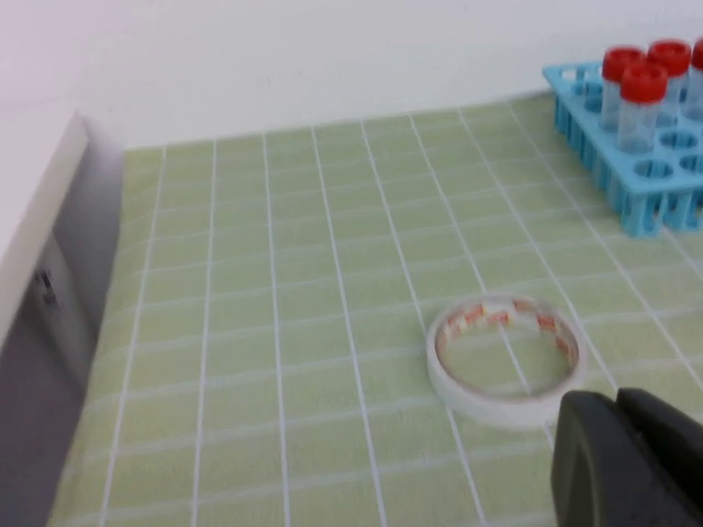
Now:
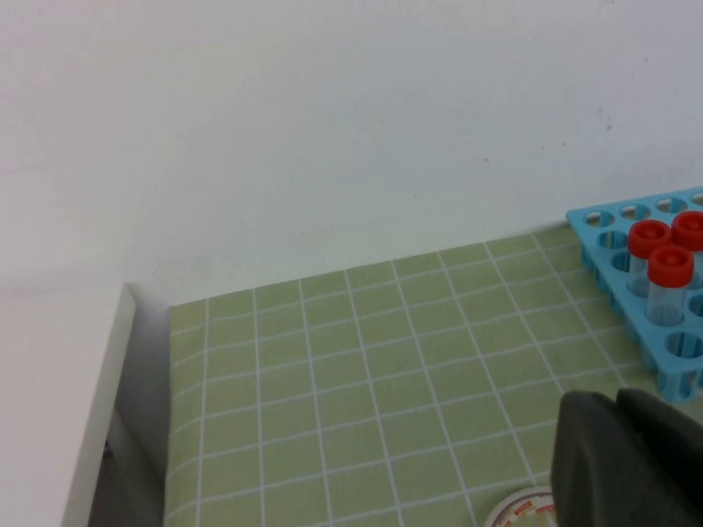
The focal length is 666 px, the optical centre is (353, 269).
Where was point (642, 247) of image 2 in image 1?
[616, 68]
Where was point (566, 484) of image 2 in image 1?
on the gripper
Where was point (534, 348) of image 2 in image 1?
[499, 192]
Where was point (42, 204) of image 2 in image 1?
out of view
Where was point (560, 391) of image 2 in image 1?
[522, 225]
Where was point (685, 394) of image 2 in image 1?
[648, 228]
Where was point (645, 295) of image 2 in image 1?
[615, 130]
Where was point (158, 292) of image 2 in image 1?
[113, 132]
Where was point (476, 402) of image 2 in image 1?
[435, 233]
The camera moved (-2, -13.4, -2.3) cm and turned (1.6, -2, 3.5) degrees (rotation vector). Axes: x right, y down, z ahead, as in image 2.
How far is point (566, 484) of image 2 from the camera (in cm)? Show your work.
Same point in image 1: it moves with the camera, so can't triangulate
Estimated depth ~ 10.8 cm
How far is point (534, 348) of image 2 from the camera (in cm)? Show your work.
Same point in image 1: (499, 192)
Lens distortion: small
Without the rotation = (499, 192) rotated by (-1.6, 2, -3.5) degrees = (519, 201)
Parallax in y = 201 - 348 = -147 px
Pixels from centre = 201 - 269 = -68 px
Depth = (focal length * move down - pixels from centre * move ahead) / parallax = (666 * (-13.4) - (-68) * (-2.3)) / (-147) = (-8924.4 - 156.4) / (-147) = -9080.8 / (-147) = 61.8 cm
